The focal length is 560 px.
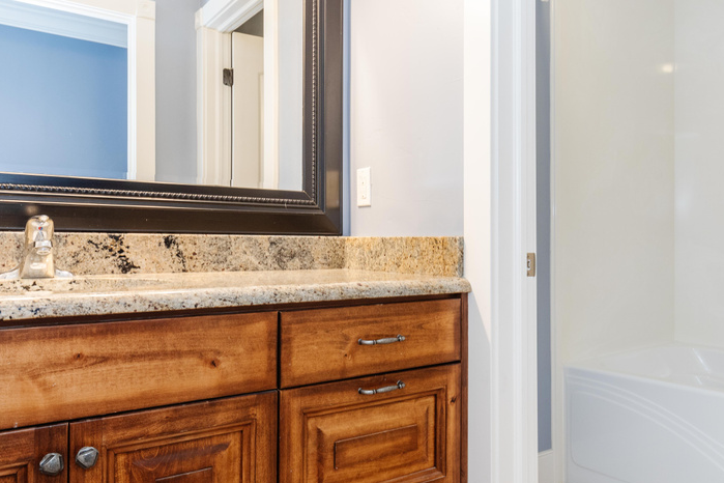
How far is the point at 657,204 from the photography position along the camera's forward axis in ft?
9.01

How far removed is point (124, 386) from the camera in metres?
0.87

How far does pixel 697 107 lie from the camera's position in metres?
2.76

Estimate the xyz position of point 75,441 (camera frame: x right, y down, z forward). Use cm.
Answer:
(-42, 29, 84)

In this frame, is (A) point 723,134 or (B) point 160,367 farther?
(A) point 723,134

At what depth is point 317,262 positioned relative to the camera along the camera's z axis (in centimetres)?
166

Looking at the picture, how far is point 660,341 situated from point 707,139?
104 centimetres

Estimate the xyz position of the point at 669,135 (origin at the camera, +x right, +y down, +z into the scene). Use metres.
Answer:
(1.59, -0.55, 2.82)

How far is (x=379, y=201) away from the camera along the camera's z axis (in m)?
1.62

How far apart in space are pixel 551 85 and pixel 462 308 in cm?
141

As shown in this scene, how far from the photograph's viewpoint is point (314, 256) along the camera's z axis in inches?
65.4

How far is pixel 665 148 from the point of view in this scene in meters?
2.80

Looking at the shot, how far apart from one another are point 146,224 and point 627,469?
1.86 meters

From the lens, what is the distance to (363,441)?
1111 mm

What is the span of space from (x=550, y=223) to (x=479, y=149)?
1.16m

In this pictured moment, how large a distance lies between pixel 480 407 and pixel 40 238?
1.02 metres

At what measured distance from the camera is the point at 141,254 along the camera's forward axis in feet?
4.62

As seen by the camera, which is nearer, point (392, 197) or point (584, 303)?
point (392, 197)

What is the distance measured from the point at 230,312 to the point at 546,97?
5.88ft

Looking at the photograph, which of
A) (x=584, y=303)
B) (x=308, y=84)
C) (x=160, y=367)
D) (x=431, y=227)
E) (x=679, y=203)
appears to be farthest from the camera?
(x=679, y=203)

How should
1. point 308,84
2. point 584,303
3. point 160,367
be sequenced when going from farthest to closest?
point 584,303 > point 308,84 > point 160,367

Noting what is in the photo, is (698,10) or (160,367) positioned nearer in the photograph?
(160,367)

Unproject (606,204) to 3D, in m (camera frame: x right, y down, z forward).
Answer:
(1.11, -0.17, 2.49)
